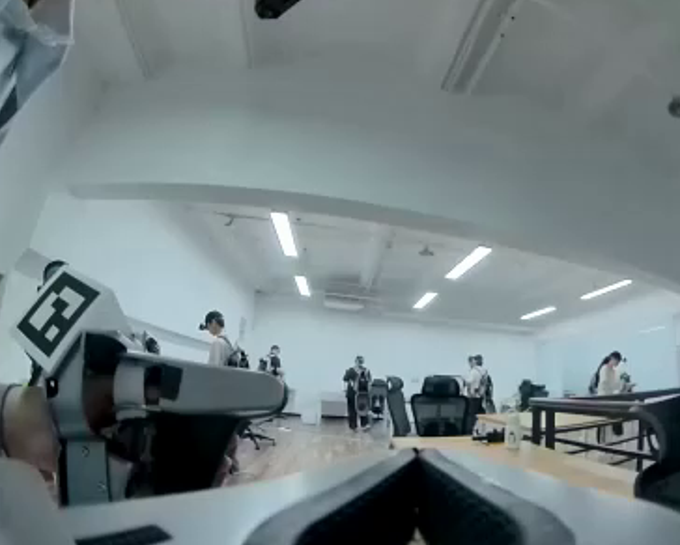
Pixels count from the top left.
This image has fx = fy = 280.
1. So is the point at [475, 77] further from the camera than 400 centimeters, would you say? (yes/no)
no
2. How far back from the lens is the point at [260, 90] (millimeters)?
2017 millimeters
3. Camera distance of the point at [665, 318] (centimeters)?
286.5 centimeters
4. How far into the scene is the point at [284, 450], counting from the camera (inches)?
138.9 inches
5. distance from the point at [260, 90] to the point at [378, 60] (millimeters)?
949 millimeters
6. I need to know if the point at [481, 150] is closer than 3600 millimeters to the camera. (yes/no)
yes
